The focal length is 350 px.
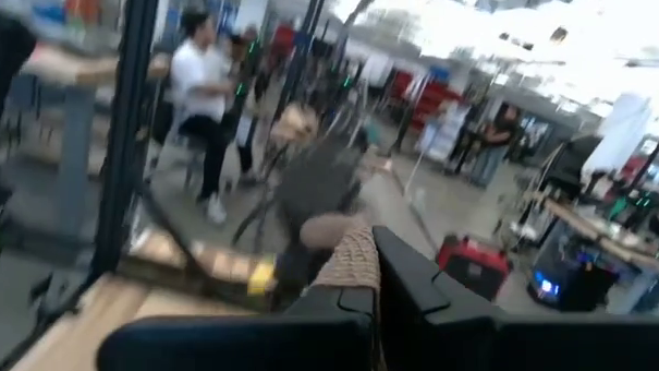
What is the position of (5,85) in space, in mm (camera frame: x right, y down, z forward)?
(-564, -174, 615)

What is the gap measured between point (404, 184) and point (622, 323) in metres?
4.537

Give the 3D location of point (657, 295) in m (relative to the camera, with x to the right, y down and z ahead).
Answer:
(2.458, 0.821, 2.585)

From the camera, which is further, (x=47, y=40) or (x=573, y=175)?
(x=573, y=175)

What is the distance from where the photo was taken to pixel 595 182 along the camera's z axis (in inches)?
126.29

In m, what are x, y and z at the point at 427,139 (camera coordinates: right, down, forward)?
(1.142, -0.539, 4.076)

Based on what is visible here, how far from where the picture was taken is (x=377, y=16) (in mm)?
4270

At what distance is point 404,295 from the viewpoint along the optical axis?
68mm

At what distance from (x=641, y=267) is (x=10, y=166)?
3966 millimetres

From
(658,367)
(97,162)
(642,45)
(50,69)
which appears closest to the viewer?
(658,367)

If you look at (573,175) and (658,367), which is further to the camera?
(573,175)

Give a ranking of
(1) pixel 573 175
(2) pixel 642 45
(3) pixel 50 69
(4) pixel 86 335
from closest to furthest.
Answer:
(4) pixel 86 335, (3) pixel 50 69, (1) pixel 573 175, (2) pixel 642 45

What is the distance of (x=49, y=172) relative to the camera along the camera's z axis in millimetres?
1592

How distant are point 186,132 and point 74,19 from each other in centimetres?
106.6

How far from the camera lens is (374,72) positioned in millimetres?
4394

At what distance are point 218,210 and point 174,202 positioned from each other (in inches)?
11.69

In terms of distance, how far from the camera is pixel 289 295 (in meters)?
0.744

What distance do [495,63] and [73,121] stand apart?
4512mm

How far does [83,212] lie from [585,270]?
10.940ft

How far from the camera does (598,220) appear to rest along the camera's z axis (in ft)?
9.763

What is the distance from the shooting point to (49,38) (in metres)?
1.207

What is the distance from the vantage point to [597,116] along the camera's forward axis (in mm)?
4183

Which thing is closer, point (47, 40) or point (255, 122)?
point (47, 40)
